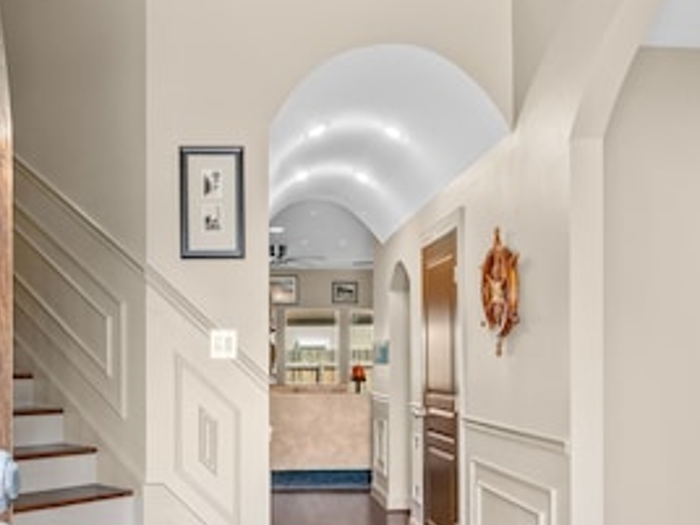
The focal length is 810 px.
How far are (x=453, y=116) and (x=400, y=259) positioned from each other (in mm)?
2449

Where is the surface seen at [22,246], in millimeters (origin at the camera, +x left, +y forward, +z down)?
(1467, 3576, -61)

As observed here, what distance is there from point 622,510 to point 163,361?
2.17 metres

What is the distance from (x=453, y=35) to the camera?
3726 mm

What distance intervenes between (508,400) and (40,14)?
273 cm

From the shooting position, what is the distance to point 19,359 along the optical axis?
3552mm

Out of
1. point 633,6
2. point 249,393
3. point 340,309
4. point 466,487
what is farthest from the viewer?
point 340,309

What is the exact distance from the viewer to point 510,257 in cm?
375

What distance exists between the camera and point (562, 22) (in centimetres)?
320

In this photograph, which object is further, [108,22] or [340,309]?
[340,309]

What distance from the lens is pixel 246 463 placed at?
3.25m

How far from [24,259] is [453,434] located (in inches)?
103

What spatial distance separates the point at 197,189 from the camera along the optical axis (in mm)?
3399

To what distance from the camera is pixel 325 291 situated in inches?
372

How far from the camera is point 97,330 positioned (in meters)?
3.39

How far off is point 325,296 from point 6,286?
8.32 metres

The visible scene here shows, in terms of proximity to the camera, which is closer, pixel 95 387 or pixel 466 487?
pixel 95 387

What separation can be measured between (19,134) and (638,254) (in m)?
2.82

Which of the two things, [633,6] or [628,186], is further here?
[628,186]

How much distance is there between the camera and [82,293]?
135 inches

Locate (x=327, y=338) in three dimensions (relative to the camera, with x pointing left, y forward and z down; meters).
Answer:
(0.27, 9.53, 0.93)

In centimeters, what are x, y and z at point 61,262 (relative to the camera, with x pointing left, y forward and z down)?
(126, 349, 1)

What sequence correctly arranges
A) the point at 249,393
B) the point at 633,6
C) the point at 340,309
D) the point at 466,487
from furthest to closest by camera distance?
the point at 340,309 > the point at 466,487 > the point at 249,393 > the point at 633,6
